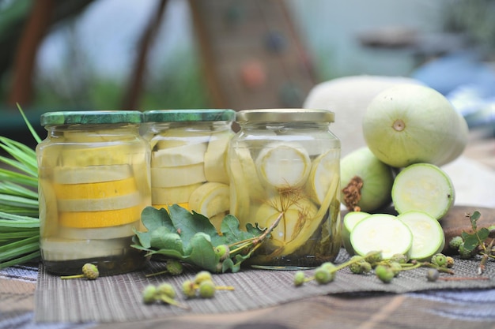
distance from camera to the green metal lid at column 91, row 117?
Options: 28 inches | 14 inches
28 inches
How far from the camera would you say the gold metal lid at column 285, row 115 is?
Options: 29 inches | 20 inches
29 inches
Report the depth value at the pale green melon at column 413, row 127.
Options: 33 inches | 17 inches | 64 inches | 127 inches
33 inches
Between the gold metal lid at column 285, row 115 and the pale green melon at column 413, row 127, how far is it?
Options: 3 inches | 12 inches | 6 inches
6 inches
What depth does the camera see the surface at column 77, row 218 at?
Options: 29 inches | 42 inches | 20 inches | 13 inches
29 inches
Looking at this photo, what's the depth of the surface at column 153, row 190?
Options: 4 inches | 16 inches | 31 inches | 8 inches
31 inches
